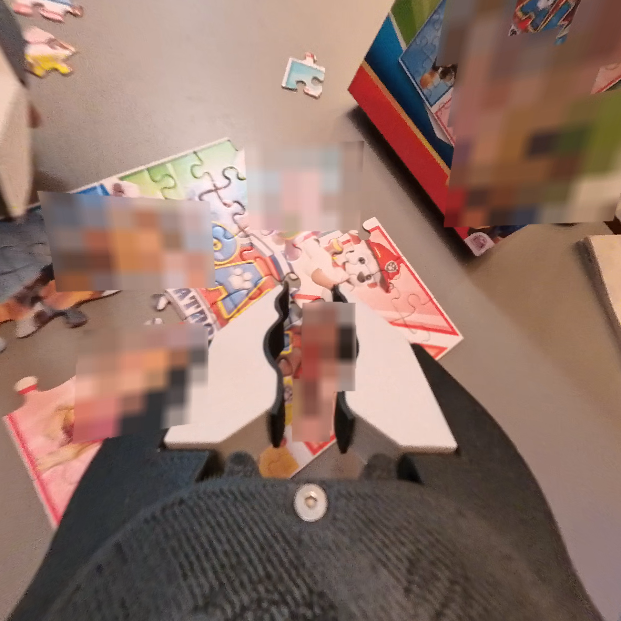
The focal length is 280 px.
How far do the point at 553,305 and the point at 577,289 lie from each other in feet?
0.110

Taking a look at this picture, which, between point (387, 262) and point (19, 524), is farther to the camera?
point (387, 262)

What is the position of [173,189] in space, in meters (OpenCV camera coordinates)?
(-0.099, -0.088, 0.202)

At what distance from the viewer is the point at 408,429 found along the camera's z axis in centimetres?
6.6

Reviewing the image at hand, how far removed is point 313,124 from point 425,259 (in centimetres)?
15.1

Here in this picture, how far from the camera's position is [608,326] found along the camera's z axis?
0.237 meters

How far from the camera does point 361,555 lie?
0.044 meters

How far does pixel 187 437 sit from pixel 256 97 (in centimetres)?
27.4

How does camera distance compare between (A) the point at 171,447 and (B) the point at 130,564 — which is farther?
(A) the point at 171,447

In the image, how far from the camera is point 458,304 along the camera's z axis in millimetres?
218

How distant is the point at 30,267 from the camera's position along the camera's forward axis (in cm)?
17.1

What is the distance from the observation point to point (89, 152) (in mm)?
198

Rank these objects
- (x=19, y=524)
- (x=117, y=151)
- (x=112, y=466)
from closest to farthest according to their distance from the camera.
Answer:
(x=112, y=466)
(x=19, y=524)
(x=117, y=151)

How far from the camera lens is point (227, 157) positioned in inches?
8.53

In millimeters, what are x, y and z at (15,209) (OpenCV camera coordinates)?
(-113, -39, 107)

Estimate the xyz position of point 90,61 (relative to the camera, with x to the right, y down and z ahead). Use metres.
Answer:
(-0.171, -0.194, 0.218)

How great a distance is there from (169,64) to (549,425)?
411mm

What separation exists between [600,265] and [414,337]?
195mm

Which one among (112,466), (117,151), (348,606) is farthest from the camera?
(117,151)

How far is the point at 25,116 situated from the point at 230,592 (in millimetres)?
185

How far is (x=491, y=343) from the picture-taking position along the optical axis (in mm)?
213

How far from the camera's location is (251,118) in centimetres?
23.1
